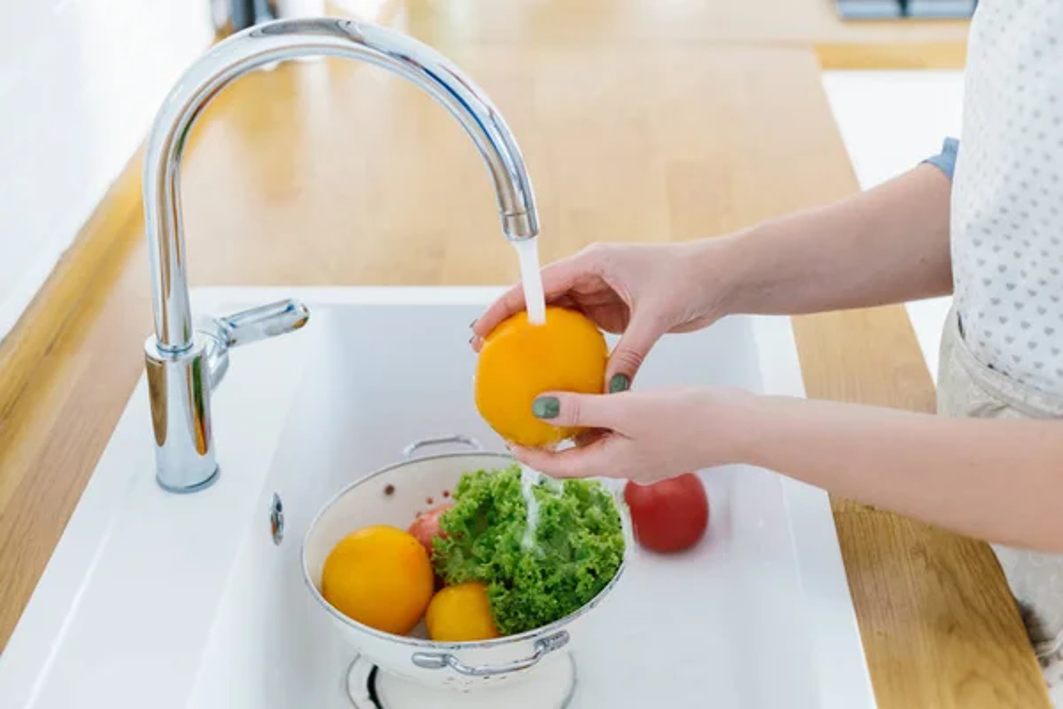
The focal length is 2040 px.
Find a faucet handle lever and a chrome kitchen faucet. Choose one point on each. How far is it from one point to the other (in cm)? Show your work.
Faucet handle lever: at (248, 330), depth ≈ 155.0 cm
Chrome kitchen faucet: at (165, 241), depth ≈ 145.0 cm
Offset across the image ≈ 7.7 cm
Depth offset = 155.0 - 145.0 = 10.0 cm
Total distance = √(offset across the image² + depth offset²) = √(7.7² + 10.0²) = 12.6 cm
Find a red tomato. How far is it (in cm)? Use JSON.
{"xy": [668, 513], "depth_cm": 173.5}
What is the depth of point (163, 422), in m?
1.530
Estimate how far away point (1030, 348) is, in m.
1.515
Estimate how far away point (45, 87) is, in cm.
185.2
